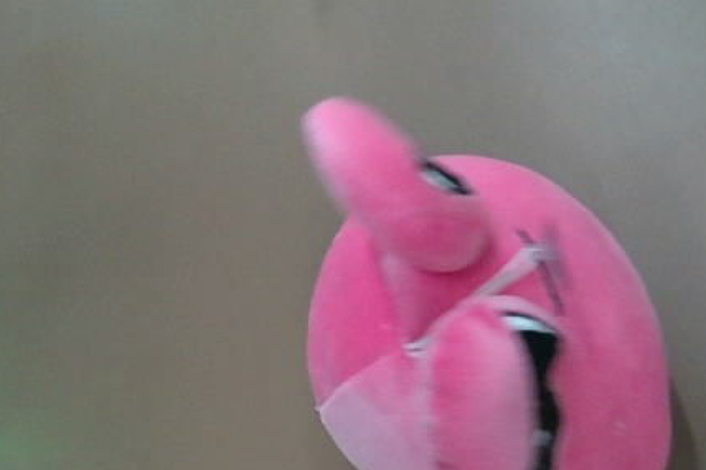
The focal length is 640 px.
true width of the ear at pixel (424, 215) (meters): 0.027
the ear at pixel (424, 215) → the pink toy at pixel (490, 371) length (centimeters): 5.0
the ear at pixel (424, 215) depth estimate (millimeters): 184
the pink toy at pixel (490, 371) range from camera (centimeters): 16.3
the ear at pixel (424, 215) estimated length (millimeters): 68
